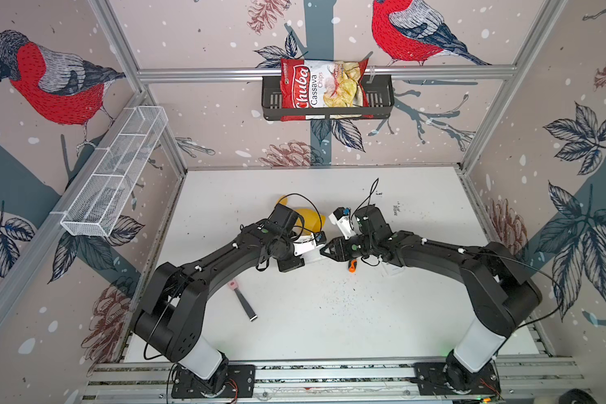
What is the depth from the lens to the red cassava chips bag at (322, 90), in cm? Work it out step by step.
Opposite edges: (280, 90), (363, 90)
Physical size ≈ 24.8 cm
Size in pixels = 363 - 280 = 83 px
Focal length ≈ 300 px
Distance = focal length * physical size / size in pixels = 300 * 24.8 / 83 = 89.6 cm
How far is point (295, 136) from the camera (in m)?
1.17
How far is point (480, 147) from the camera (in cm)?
117.8
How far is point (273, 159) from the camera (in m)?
1.26
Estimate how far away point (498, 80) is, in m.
0.99
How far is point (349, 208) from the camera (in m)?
0.84
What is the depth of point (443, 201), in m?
1.11
